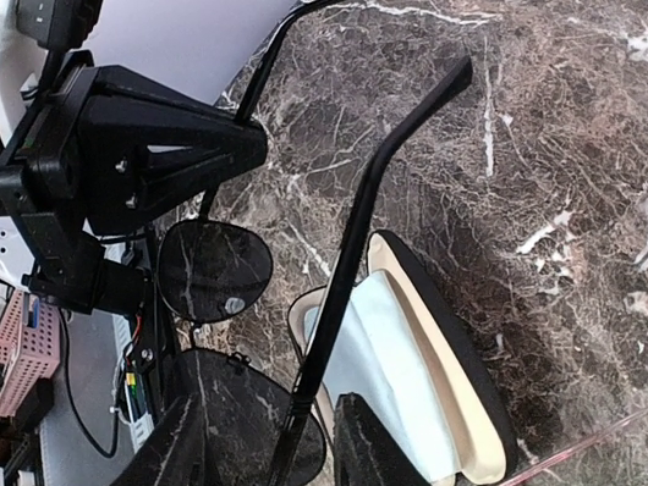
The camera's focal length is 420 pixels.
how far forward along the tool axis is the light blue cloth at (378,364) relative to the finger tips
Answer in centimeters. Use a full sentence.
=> Along where the gripper points, the separation between its tips and the light blue cloth at (378,364) is 11.2 centimeters.
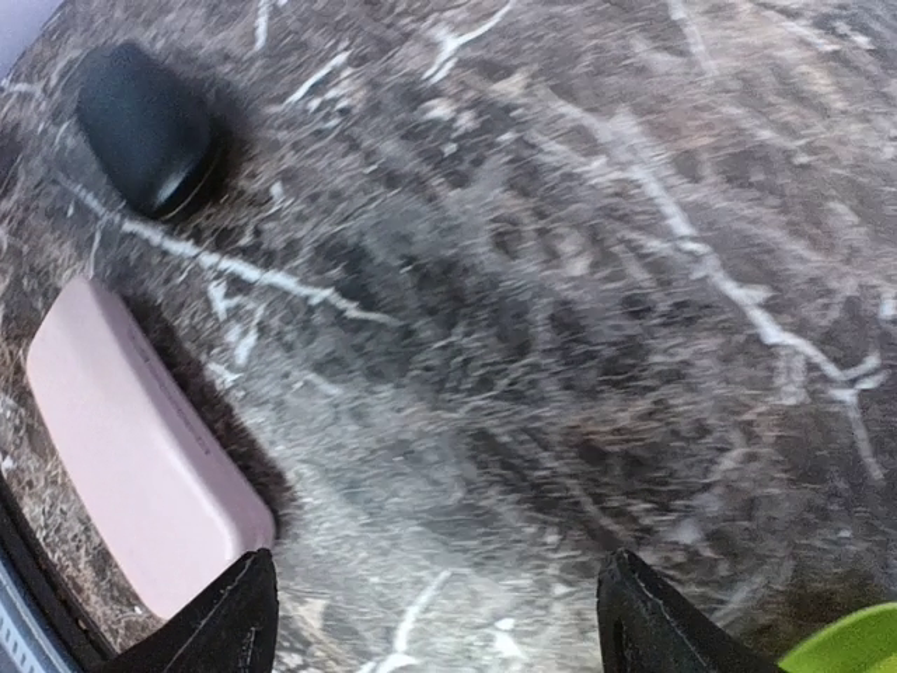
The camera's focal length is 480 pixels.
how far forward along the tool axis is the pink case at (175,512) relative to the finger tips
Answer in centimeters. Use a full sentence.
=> Along where the gripper points, the separation between its tips and the pink case at (175,512) is 5.1 centimeters.
